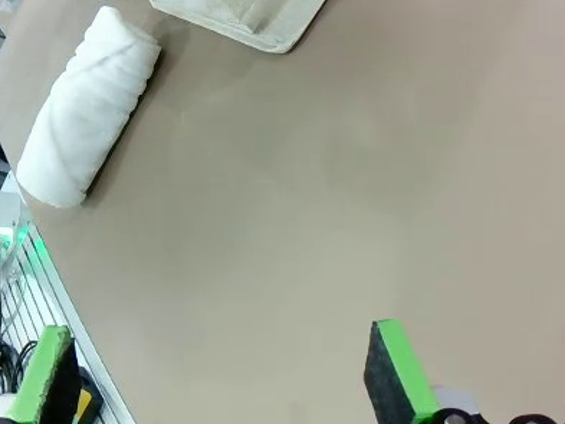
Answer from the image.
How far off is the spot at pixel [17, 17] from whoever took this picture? It's about 98.0 centimetres away.
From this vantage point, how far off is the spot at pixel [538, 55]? Its depth is about 27.6 centimetres.
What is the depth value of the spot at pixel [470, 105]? The depth is 29.9 centimetres.
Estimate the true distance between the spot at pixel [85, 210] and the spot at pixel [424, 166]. Around 39.0 centimetres.
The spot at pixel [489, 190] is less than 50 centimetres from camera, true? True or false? true
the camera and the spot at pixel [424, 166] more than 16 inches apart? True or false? false
